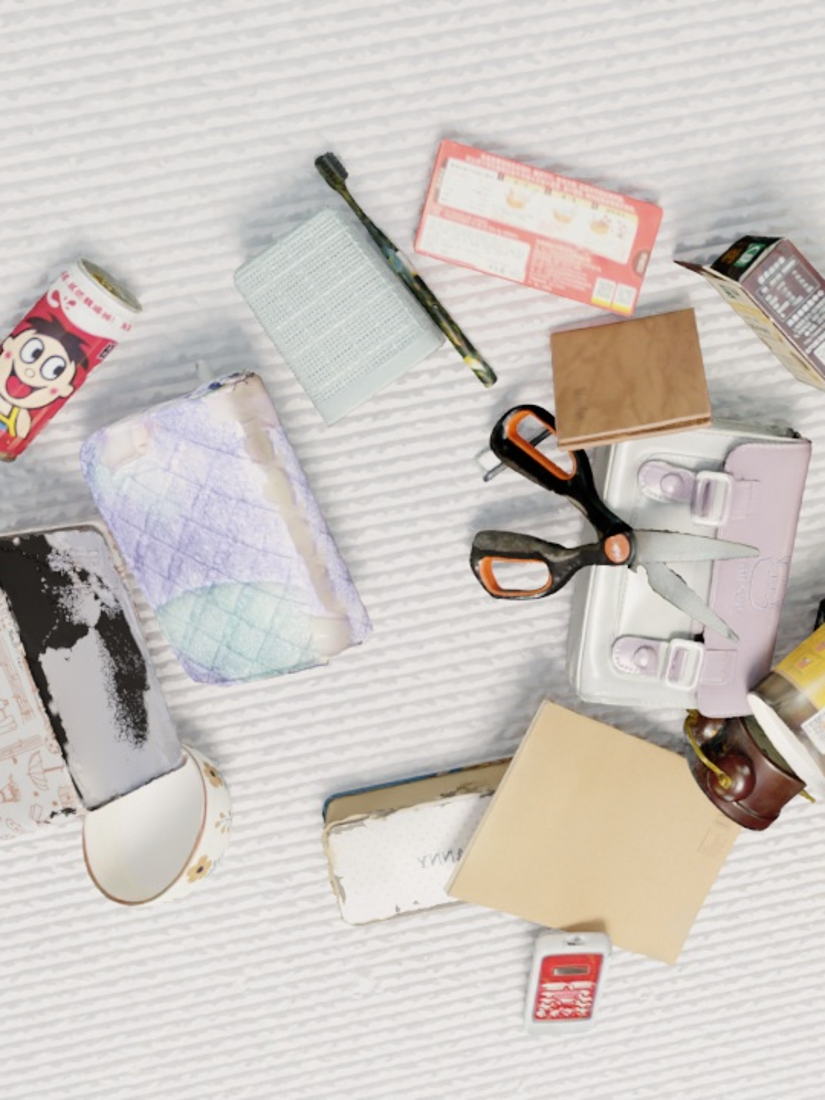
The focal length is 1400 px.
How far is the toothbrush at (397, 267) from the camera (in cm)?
92.8
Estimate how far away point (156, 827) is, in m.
0.940
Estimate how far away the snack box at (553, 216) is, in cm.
92.6
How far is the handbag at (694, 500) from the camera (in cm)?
96.1
